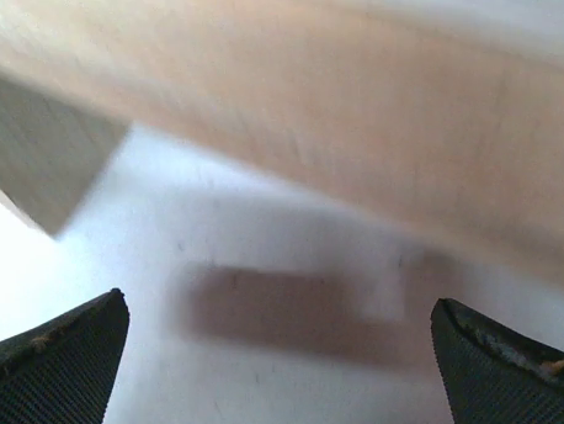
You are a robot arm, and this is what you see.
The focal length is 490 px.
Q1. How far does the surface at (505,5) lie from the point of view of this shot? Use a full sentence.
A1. From the lens, the surface at (505,5) is about 0.066 metres away.

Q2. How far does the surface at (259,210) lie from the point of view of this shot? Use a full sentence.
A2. From the lens, the surface at (259,210) is about 0.199 metres away.

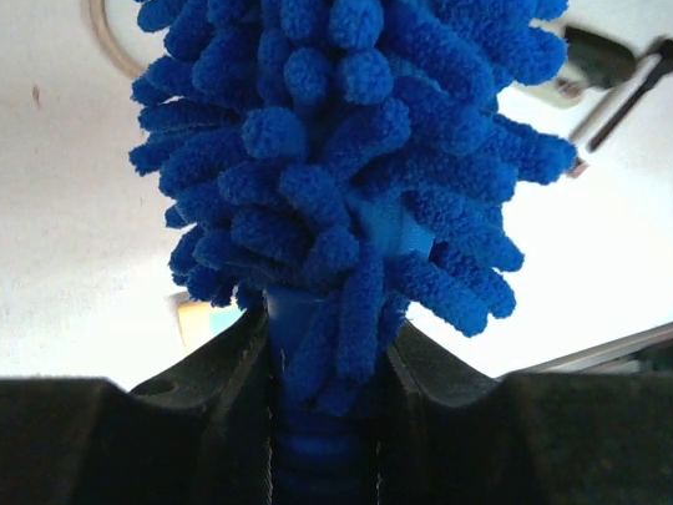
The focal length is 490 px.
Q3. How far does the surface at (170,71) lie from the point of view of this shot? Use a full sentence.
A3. From the lens, the surface at (170,71) is about 0.096 metres away.

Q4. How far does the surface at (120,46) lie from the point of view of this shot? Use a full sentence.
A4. From the lens, the surface at (120,46) is about 0.273 metres away.

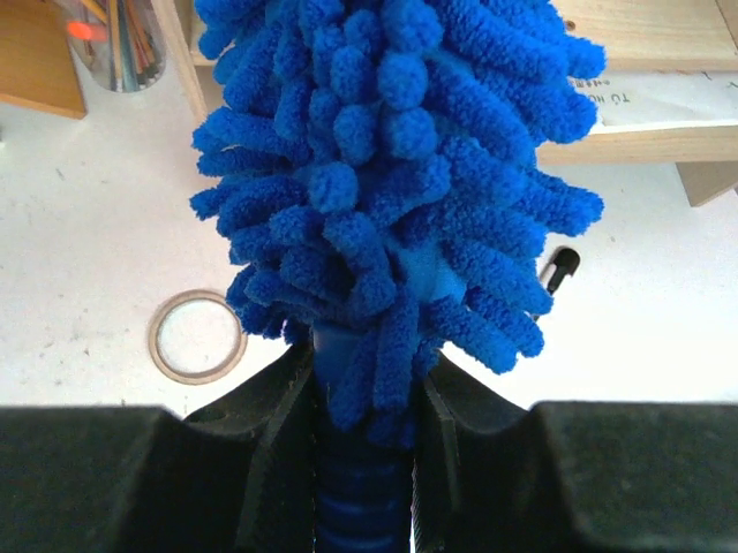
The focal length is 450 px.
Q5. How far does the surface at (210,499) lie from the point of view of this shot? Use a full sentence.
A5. From the lens, the surface at (210,499) is about 0.045 metres away.

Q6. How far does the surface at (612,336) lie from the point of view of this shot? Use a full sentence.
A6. From the lens, the surface at (612,336) is about 0.509 metres away.

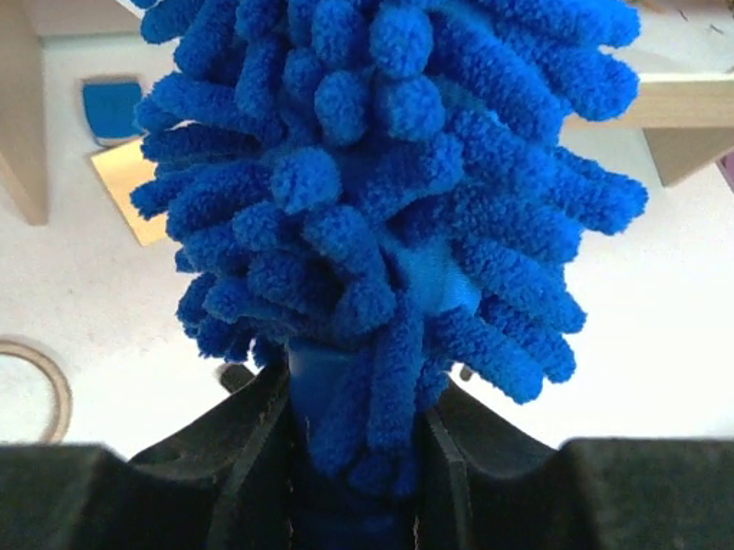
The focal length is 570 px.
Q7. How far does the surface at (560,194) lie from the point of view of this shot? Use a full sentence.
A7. From the lens, the surface at (560,194) is about 0.087 metres away.

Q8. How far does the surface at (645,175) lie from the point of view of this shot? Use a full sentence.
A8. From the lens, the surface at (645,175) is about 0.573 metres away.

